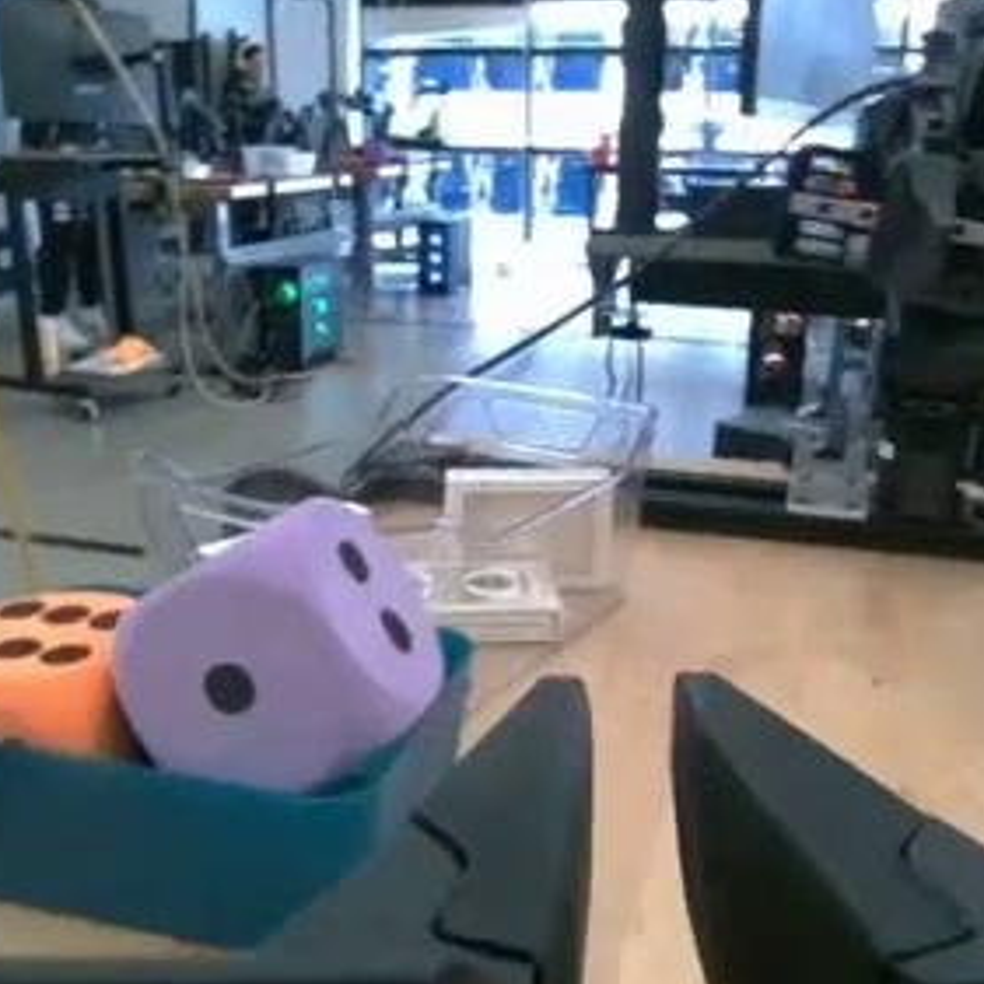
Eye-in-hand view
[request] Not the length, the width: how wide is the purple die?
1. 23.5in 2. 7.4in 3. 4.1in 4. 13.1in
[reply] 3
